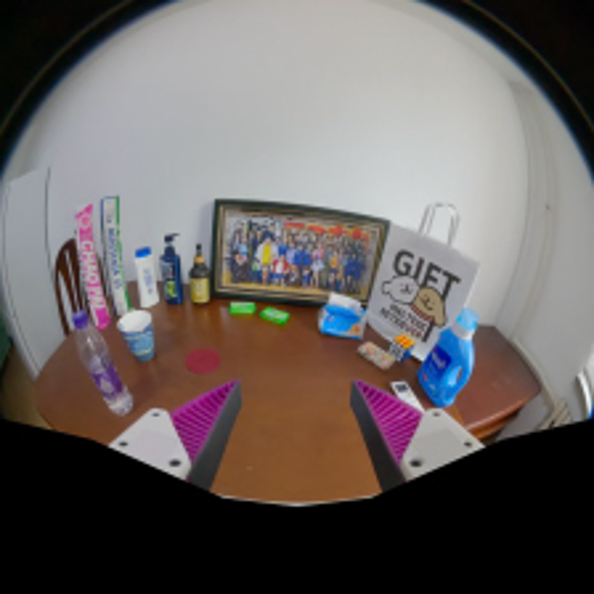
**Depth reading at the table @ (x=279, y=372)?**
About 52.7 cm from the camera.

**Is the cup more in the foreground than the spot at pixel (x=404, y=165)?**
yes

